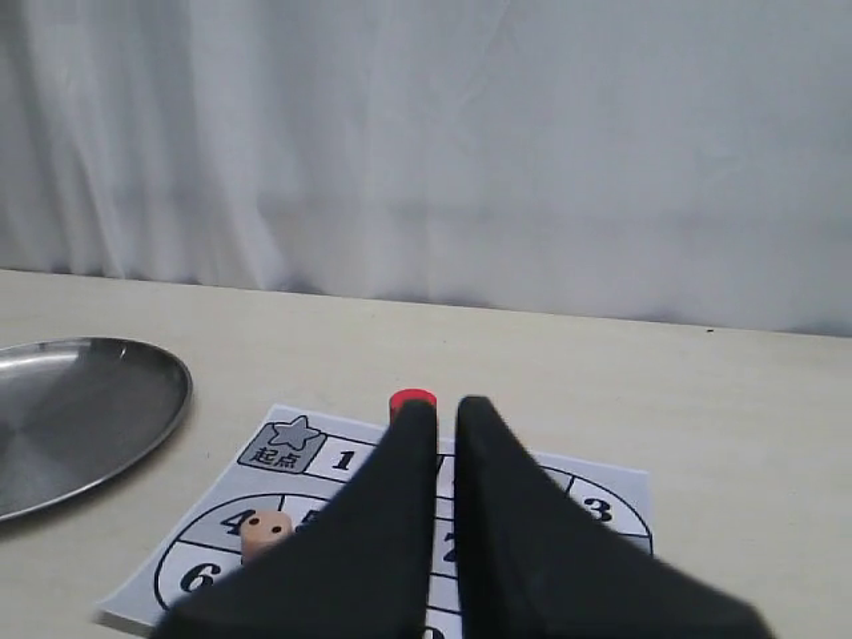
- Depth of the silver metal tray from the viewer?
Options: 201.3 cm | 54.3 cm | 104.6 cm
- 54.3 cm
